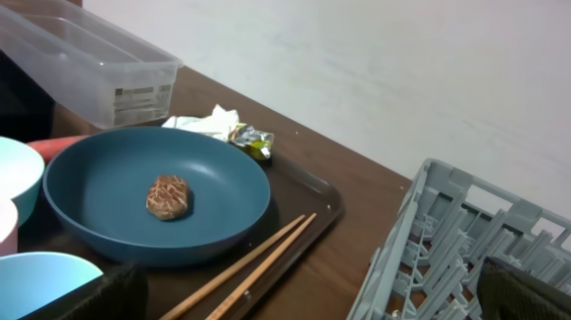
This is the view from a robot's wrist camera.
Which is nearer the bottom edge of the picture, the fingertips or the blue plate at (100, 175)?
The fingertips

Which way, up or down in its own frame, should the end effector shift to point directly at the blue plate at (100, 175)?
Down

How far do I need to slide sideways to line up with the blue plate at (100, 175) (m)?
0.228 m to the left

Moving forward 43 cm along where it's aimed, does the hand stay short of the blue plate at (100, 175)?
No

